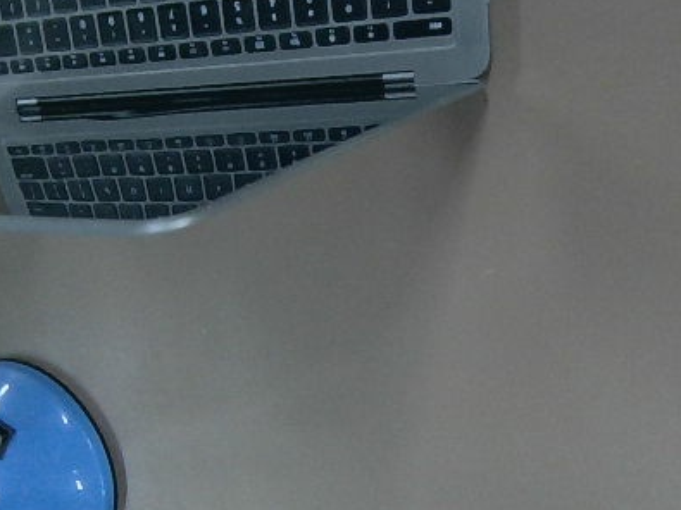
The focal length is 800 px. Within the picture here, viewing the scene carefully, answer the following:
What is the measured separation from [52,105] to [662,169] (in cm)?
31.6

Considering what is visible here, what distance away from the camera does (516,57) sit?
32.8 cm

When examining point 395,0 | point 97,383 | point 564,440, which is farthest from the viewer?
point 97,383

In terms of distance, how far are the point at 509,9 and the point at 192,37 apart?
0.509ft

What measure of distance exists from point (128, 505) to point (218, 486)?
0.248ft

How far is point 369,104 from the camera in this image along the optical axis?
33.6cm

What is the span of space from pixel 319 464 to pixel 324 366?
58 mm

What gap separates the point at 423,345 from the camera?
38.2cm

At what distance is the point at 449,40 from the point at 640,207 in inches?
4.16

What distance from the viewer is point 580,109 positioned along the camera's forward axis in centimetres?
32.1

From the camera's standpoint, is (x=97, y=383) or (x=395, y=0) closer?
(x=395, y=0)

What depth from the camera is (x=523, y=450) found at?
0.371 metres

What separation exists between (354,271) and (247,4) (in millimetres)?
134

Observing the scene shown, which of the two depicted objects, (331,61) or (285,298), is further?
(285,298)

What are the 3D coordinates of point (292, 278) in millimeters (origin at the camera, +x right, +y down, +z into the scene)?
(-24, 12, 408)

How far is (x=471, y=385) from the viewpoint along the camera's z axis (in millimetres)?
375

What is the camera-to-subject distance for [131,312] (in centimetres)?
46.6

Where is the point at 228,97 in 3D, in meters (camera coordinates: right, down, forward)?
(-0.053, -0.076, 0.390)

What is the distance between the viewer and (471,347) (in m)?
0.371

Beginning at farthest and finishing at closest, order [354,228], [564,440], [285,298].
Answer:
[285,298] → [354,228] → [564,440]

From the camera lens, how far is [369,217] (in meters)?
0.379

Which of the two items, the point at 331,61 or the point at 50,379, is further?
the point at 50,379

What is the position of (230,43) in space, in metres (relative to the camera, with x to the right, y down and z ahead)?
(-0.051, -0.099, 0.381)
